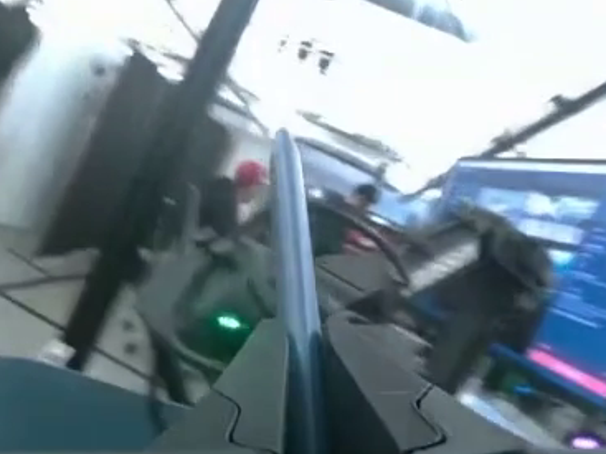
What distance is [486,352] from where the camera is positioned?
0.54m

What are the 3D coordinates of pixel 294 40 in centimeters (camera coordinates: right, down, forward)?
(-8.1, -149.8, 438.1)

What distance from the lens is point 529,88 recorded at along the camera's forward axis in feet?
11.56

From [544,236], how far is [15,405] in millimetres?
983

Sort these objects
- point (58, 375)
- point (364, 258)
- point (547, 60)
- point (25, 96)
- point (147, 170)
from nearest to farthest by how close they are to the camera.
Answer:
1. point (364, 258)
2. point (58, 375)
3. point (147, 170)
4. point (547, 60)
5. point (25, 96)

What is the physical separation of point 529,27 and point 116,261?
325.7cm

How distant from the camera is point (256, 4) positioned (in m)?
0.60

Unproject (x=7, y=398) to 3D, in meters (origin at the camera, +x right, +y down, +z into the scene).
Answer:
(-0.259, 0.151, 0.440)

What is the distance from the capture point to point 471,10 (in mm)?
3477

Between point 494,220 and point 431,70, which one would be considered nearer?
point 494,220

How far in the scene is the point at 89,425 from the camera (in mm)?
481

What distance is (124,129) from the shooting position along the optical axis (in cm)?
391.5

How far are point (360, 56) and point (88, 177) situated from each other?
2297mm

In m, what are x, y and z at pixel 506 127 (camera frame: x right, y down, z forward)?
(1.309, -0.642, 3.657)

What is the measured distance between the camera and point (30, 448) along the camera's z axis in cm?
45.9

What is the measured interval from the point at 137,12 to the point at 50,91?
93.3 centimetres

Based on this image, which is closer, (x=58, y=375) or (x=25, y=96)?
(x=58, y=375)

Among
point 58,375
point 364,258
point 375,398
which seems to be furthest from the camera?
point 58,375

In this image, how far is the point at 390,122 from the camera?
15.136 ft

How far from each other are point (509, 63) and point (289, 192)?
377.0 centimetres

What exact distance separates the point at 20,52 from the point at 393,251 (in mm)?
511

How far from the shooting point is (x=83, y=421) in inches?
18.82

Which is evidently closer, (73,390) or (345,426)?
(345,426)
